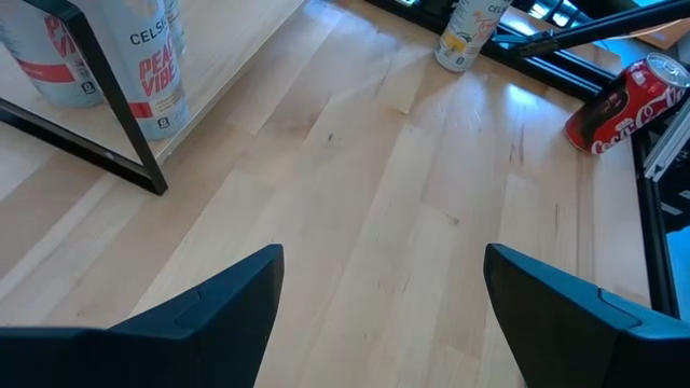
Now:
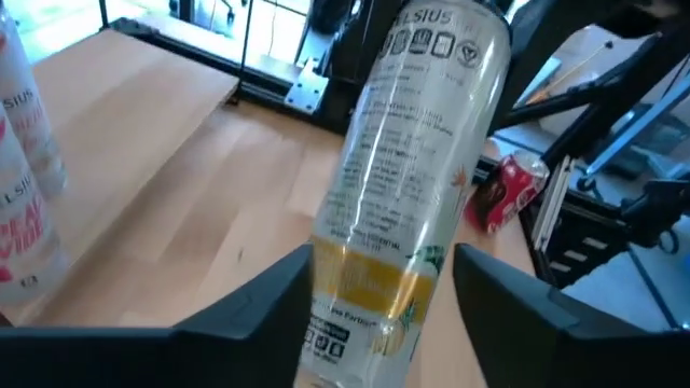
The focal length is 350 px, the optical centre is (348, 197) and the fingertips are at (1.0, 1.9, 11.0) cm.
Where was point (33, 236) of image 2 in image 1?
[167, 78]
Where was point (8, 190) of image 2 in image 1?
[151, 24]
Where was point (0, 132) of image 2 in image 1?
out of view
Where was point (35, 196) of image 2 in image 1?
[169, 38]
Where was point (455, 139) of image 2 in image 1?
out of view
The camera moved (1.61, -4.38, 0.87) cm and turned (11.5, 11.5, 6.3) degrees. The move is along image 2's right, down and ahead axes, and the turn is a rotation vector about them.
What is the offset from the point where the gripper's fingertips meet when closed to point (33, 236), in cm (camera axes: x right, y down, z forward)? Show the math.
Match in image 1: (167, 78)
Lens distortion: small
Corrected for the turn = (167, 78) rotated by (-11.5, -11.5, -6.3) degrees = (67, 168)
Disparity in y = 168 - 236 = -68 px
Pixels from centre = 168 - 197 = -29 px
Depth = (focal length * move down - pixels from centre * move ahead) / disparity = (350 * (-4.38) - (-29) * 0.87) / (-68) = (-1533 - (-25.23)) / (-68) = -1507.77 / (-68) = 22.2 cm
Right of the camera ~ -20.2 cm
Down from the camera ~ 2.5 cm
From the fingertips = (right, down, depth) - fingertips = (-20.2, 2.5, 22.2) - (1.0, 1.9, 11.0) = (-21.2, 0.6, 11.2) cm
Between the fingers? no
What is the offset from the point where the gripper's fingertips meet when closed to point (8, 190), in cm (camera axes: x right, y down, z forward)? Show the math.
Match in image 1: (151, 24)
Lens distortion: small
Corrected for the turn = (151, 24) rotated by (-11.5, -11.5, -6.3) degrees = (49, 113)
Disparity in y = 113 - 190 = -77 px
Pixels from centre = 113 - 197 = -84 px
Depth = (focal length * move down - pixels from centre * move ahead) / disparity = (350 * (-4.38) - (-84) * 0.87) / (-77) = (-1533 - (-73.08)) / (-77) = -1459.92 / (-77) = 19.0 cm
Right of the camera ~ -18.7 cm
Down from the camera ~ -0.4 cm
From the fingertips = (right, down, depth) - fingertips = (-18.7, -0.4, 19.0) - (1.0, 1.9, 11.0) = (-19.7, -2.3, 8.0) cm
Between the fingers? no
